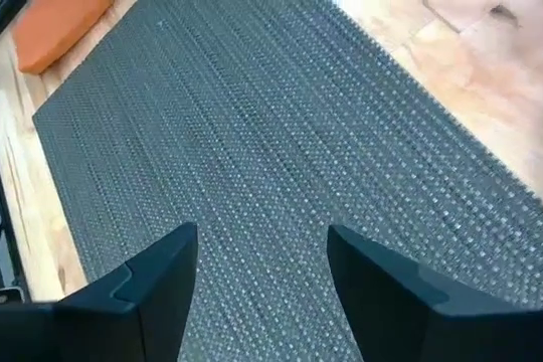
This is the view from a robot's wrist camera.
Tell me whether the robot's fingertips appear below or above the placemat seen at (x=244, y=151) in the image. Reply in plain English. The robot's fingertips appear below the placemat seen at (x=244, y=151) in the image.
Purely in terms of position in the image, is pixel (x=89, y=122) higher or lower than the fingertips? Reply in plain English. Pixel (x=89, y=122) is higher in the image.
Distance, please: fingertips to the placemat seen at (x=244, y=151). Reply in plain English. Approximately 19 centimetres.
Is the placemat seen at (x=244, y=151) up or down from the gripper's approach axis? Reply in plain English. Move down.
